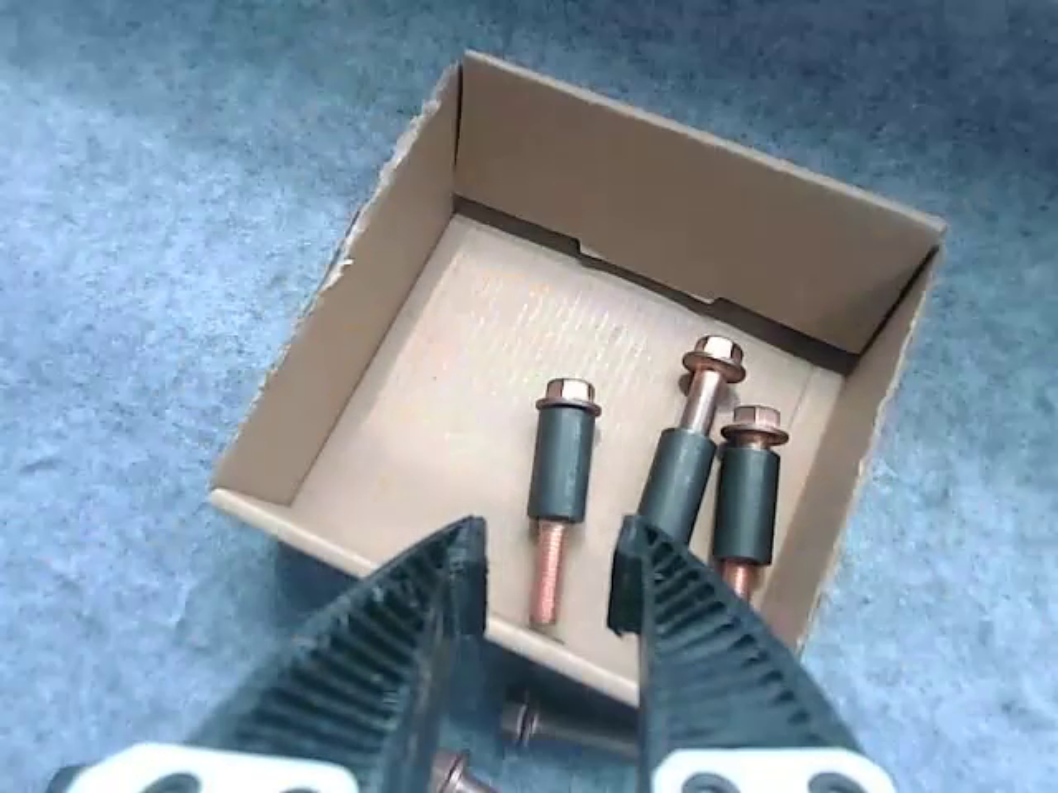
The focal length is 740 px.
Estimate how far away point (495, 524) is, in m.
0.236
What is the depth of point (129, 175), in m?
0.280
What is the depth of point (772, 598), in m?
0.217
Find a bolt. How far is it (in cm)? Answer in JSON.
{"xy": [714, 362], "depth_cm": 23.1}
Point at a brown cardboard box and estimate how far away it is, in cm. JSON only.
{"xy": [549, 230], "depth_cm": 26.5}
